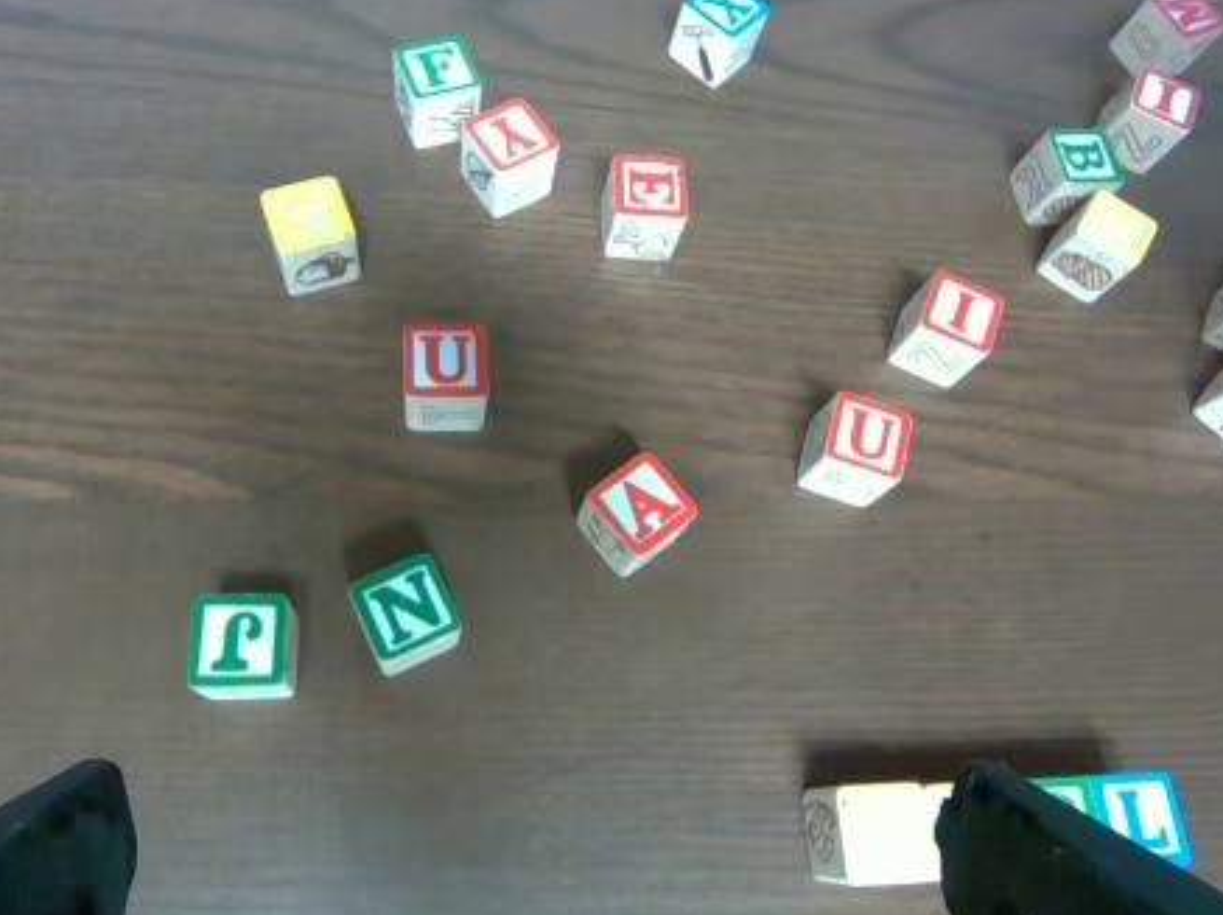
The horizontal direction the block at pixel x=639, y=507 must move in the image to reach the green-edged cube at pixel x=407, y=616 is left.
Which way the block at pixel x=639, y=507 moves to reach the yellow-faced cube at pixel x=309, y=216, left or right in the image: left.
Considering only the image's vertical axis, the way the yellow-faced cube at pixel x=309, y=216 lies from the block at pixel x=639, y=507 is up.
In image terms, the vertical direction the green-edged cube at pixel x=407, y=616 must move to reach the yellow-faced cube at pixel x=309, y=216 is up.
